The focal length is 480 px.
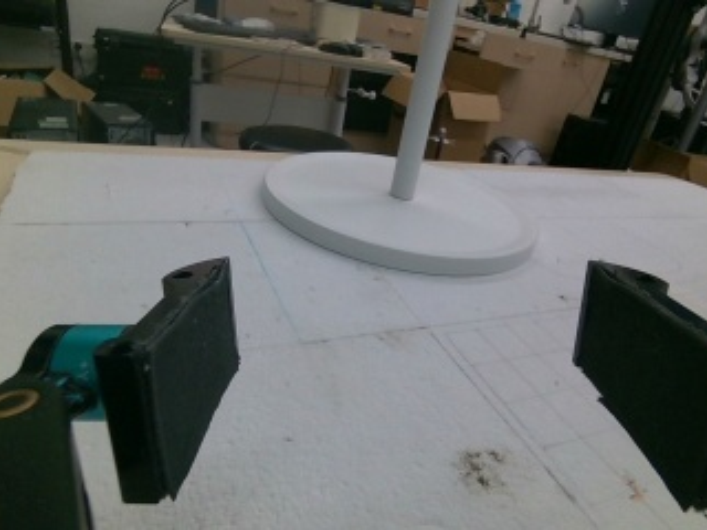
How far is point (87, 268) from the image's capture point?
235 millimetres

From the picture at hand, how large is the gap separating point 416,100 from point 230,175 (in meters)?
0.155

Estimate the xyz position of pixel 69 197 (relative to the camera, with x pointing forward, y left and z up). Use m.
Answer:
(0.301, 0.177, 0.042)

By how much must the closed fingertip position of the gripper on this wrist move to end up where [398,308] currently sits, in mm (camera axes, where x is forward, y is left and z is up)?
(136, -12, -15)

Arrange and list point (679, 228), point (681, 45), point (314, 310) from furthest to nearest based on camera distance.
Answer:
1. point (681, 45)
2. point (679, 228)
3. point (314, 310)

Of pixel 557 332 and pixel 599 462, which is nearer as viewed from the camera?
pixel 599 462

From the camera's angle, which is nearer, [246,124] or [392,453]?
[392,453]

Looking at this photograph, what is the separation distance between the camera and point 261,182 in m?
0.382

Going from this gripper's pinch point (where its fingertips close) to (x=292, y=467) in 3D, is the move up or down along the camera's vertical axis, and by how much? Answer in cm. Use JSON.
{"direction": "down", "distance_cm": 5.8}

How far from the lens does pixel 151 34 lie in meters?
2.644

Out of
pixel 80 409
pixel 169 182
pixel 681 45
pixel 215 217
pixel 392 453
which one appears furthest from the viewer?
pixel 681 45

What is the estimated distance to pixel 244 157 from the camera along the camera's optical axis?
1.430 ft

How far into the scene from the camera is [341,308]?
241mm

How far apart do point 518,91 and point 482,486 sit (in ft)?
10.139

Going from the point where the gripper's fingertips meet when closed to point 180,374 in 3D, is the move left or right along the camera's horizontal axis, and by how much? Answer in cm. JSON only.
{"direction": "left", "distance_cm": 3.8}

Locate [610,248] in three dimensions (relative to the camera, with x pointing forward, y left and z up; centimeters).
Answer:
(37.8, -20.5, 1.3)

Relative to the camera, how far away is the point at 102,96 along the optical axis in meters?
2.545

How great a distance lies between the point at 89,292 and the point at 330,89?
1948 millimetres

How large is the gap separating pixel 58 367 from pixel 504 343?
203 mm

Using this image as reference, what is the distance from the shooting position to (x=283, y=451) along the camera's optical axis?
16.0 centimetres

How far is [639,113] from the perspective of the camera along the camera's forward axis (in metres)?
1.362

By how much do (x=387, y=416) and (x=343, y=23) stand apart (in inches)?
69.86

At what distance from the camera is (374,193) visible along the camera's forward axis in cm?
36.8

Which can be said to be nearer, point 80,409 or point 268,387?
point 80,409

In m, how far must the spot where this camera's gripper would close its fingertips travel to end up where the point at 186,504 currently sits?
0.089

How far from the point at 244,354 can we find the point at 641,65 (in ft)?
5.046

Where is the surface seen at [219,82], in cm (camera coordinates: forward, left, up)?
(198.2, 55.1, 75.3)
